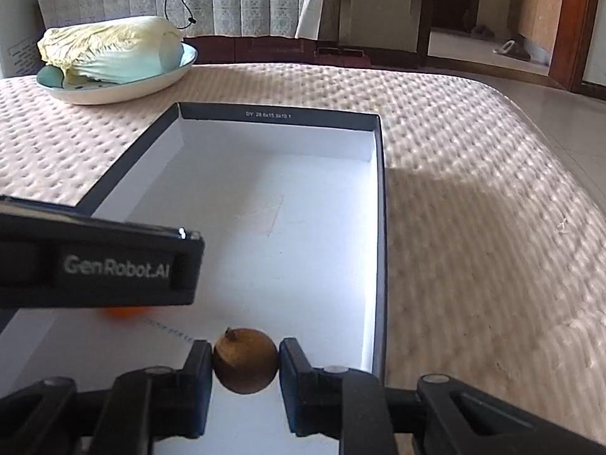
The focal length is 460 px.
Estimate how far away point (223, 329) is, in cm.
23.0
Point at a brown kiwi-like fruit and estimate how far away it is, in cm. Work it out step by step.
Location: (246, 356)
Opposite edges: (245, 328), (245, 393)
Span in the image = 393 - 328 = 65 px
Physical span ≈ 1.9 cm
Depth = focal length * physical span / span in the image = 460 * 1.9 / 65 = 13.4 cm
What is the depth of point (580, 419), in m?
0.166
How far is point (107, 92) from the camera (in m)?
0.461
